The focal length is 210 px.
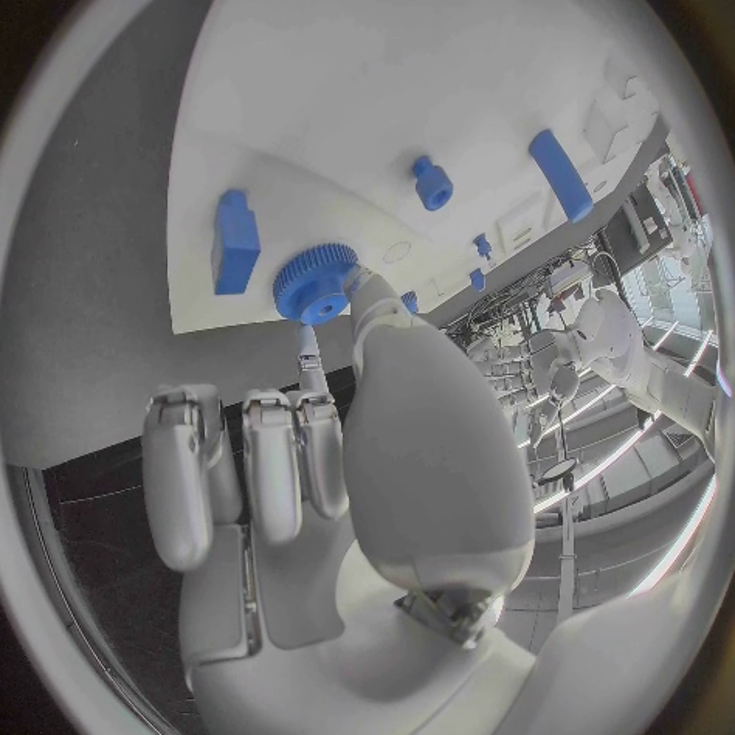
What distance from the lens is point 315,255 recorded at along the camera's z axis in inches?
4.15

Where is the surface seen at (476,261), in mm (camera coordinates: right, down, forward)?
(144, -111, 239)

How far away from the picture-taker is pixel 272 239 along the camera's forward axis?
0.284 ft

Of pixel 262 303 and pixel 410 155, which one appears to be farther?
pixel 262 303

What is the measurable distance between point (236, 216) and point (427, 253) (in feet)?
0.517

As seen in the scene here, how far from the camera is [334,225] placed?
99 mm

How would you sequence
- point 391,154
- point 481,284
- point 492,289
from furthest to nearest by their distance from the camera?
point 492,289 > point 481,284 > point 391,154

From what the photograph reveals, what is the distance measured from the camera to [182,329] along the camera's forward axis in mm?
102

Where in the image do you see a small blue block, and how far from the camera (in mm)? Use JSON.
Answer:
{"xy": [234, 239], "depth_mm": 52}

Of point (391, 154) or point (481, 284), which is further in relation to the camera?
point (481, 284)

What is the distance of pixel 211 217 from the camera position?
5.9 cm

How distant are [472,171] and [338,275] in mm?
88

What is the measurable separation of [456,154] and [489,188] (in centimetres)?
5.0

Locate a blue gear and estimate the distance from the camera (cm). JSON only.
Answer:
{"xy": [317, 282], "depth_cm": 11.5}

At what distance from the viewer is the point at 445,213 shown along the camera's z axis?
112 millimetres

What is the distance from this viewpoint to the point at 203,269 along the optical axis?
77mm

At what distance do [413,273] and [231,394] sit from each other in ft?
0.966

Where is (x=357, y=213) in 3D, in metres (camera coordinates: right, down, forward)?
(-0.005, -0.064, 0.097)

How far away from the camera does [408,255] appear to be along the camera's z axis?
0.161m
